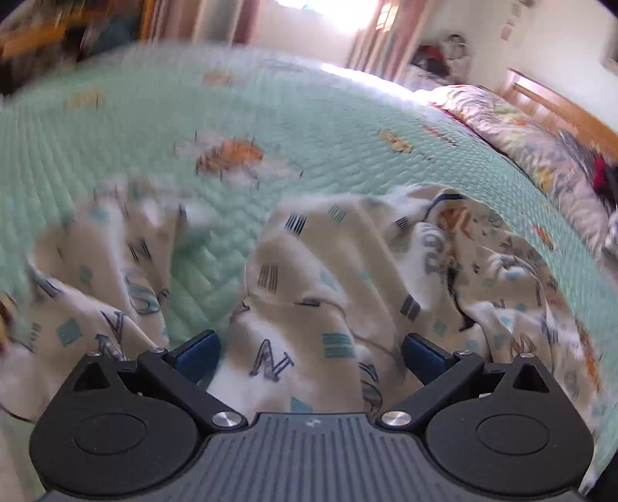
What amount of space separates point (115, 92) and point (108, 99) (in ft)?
0.200

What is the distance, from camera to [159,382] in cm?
7.3

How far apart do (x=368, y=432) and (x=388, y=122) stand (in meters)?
0.739

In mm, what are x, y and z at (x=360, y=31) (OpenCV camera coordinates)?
(394, -1928, 1751)

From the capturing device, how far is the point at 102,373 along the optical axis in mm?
69

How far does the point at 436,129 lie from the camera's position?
2.689 feet

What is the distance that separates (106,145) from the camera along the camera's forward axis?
10.36 inches

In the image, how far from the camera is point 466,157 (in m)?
0.669

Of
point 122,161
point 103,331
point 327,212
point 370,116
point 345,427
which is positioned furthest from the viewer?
point 370,116

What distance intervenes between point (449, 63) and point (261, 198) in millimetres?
2532

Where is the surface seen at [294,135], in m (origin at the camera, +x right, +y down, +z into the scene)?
(-0.027, -0.194, 0.395)

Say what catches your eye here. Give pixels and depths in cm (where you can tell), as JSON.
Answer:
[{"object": "cream garment", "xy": [309, 278]}, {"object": "green quilted bedspread", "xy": [162, 116], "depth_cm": 35.2}]

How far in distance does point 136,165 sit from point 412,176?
37.1 cm

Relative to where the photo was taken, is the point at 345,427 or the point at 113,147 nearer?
the point at 345,427

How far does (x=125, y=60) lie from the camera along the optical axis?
721 mm

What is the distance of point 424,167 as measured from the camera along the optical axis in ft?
1.513

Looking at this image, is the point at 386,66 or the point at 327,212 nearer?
the point at 327,212

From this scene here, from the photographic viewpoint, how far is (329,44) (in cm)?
184.0
